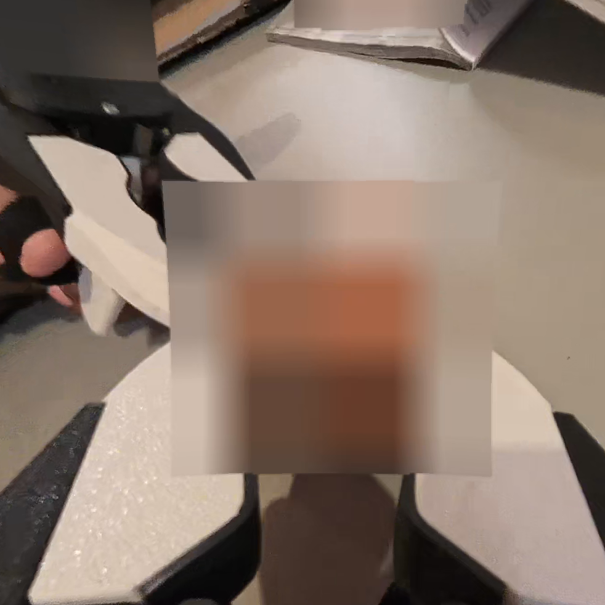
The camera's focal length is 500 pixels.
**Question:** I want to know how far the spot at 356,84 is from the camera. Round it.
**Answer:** roughly 0.30 m

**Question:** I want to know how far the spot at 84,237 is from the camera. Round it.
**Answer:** roughly 0.17 m

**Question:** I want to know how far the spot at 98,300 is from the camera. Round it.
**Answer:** roughly 0.19 m

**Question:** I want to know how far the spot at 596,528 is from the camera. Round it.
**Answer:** roughly 0.07 m

